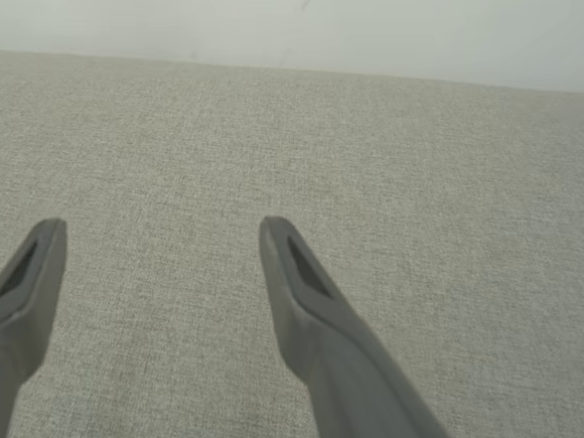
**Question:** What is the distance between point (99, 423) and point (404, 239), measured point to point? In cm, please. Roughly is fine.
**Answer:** 16

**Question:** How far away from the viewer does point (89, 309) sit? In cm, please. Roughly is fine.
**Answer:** 20

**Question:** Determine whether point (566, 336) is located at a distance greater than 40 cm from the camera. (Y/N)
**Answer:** N.

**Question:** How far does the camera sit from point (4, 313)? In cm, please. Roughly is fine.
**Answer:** 7

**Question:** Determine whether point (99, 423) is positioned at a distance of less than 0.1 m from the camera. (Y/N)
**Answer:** N.

